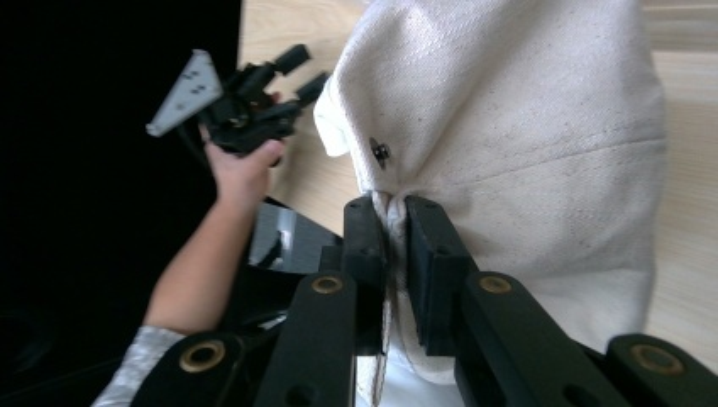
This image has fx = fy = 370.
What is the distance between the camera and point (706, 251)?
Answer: 21.4 centimetres.
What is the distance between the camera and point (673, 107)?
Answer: 21.7 centimetres.
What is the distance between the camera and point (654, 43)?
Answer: 22.0 centimetres.
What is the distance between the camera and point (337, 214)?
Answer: 45.4 centimetres.
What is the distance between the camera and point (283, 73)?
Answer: 41.5 centimetres.
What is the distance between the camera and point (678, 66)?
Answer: 21.4 centimetres.
